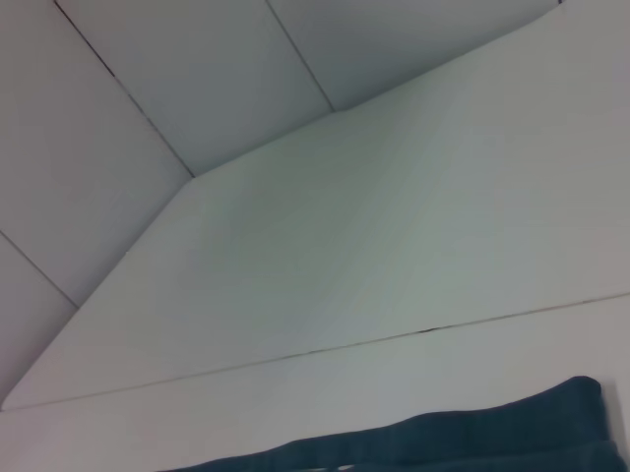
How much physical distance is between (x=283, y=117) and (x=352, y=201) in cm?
43.0

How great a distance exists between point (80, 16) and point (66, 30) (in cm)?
3.9

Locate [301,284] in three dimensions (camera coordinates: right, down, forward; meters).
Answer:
(-0.020, 0.048, 0.618)

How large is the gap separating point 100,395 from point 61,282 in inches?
15.49

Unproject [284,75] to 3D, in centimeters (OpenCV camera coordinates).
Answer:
(-6.2, -28.0, 102.7)

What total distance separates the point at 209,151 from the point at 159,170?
0.108 metres

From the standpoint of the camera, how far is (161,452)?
0.527 m

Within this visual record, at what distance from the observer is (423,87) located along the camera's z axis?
881 mm

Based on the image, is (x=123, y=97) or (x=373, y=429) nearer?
(x=373, y=429)

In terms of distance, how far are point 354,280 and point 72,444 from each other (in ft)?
1.165

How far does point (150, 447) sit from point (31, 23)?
84.6 centimetres

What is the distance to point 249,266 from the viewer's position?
2.402ft

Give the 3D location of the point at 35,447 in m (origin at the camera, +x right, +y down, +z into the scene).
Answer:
(-0.326, 0.241, 0.689)

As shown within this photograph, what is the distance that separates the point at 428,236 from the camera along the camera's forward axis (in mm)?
552

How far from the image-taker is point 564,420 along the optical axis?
1.047ft

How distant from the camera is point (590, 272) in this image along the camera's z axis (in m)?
0.401

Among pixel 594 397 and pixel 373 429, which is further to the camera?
pixel 373 429

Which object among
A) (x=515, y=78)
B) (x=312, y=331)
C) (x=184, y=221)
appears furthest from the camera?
(x=184, y=221)

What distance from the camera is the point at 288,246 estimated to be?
71.3 centimetres

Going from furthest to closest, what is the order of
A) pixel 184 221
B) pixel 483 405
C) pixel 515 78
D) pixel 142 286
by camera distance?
1. pixel 184 221
2. pixel 142 286
3. pixel 515 78
4. pixel 483 405

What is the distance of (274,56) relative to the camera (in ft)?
3.318

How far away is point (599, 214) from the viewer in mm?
441

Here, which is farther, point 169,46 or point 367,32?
point 169,46
